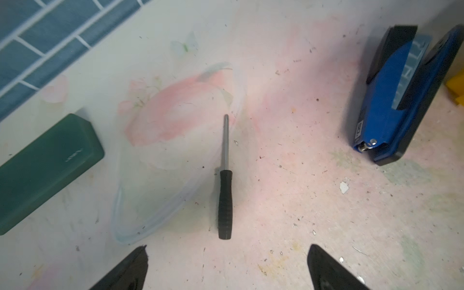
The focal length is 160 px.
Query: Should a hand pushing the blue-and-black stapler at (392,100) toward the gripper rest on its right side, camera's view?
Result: Yes
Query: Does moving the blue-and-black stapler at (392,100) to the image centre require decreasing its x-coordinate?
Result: Yes
